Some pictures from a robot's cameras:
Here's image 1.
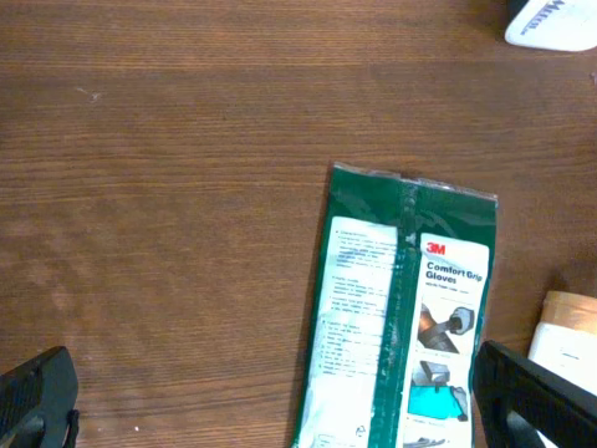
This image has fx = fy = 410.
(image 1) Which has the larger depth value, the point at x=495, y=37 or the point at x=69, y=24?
point at x=495, y=37
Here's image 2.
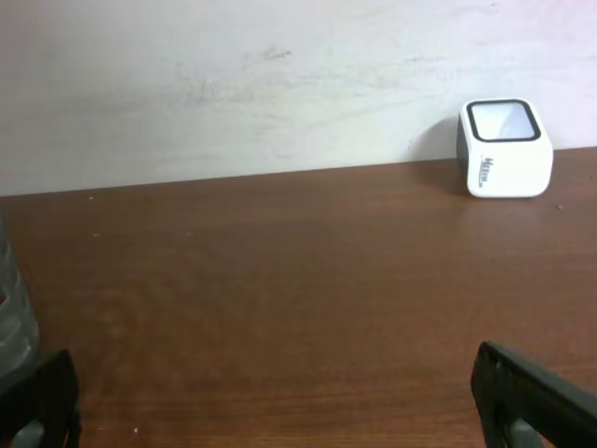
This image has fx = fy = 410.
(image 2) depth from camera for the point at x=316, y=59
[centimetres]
54.5
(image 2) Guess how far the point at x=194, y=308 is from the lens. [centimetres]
36.9
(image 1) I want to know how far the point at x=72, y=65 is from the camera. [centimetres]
31.7
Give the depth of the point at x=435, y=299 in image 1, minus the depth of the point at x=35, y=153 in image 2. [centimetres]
-29.5
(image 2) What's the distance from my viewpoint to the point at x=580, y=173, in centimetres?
54.3
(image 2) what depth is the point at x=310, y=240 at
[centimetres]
45.4
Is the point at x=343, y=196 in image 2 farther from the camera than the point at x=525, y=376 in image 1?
yes
